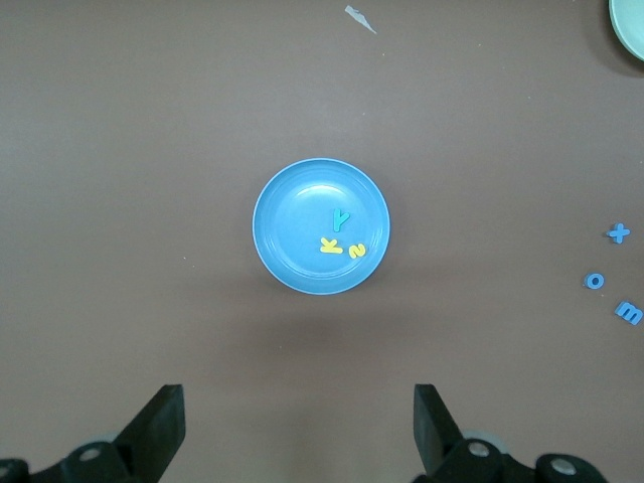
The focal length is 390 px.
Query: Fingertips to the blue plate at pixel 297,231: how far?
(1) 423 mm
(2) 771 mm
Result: 1
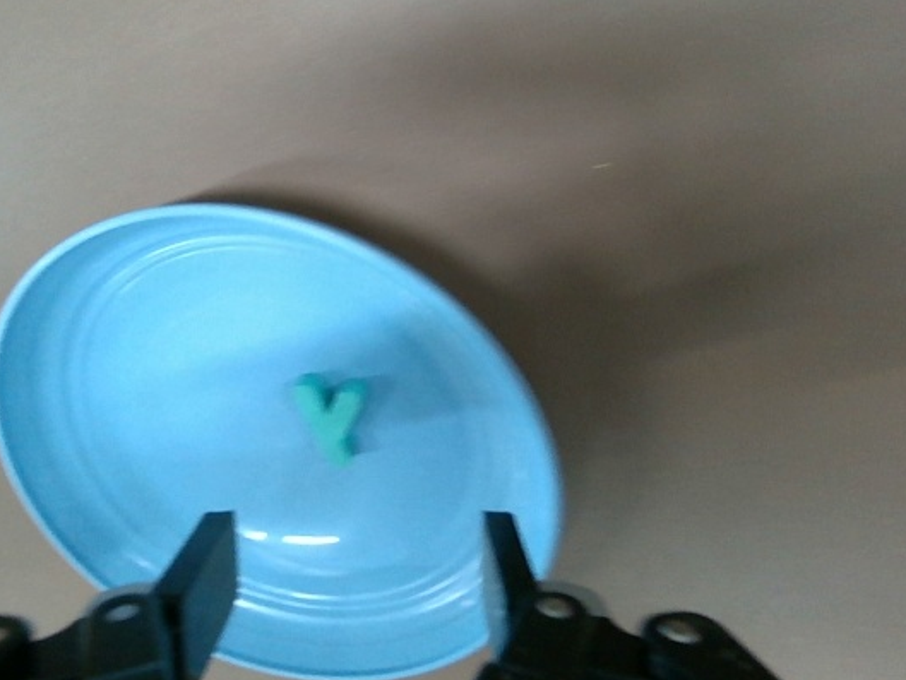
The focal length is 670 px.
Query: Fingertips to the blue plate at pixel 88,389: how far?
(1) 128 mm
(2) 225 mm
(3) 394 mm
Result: 1
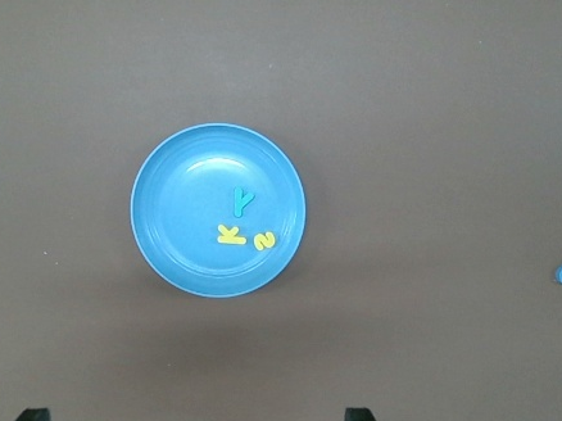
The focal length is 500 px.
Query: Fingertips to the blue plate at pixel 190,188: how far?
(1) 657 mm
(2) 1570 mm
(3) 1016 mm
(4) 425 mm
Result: 4
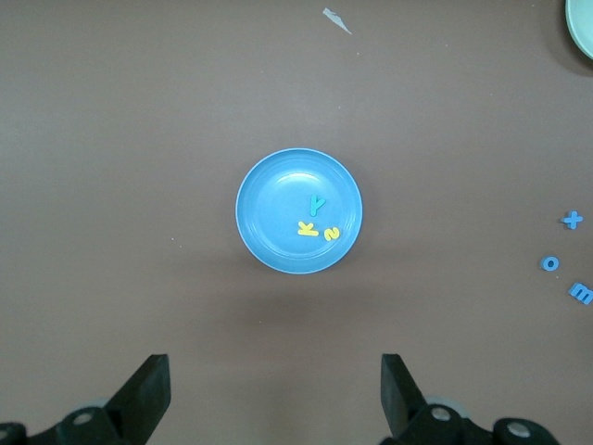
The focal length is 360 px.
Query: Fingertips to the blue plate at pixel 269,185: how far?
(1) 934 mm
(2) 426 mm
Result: 2
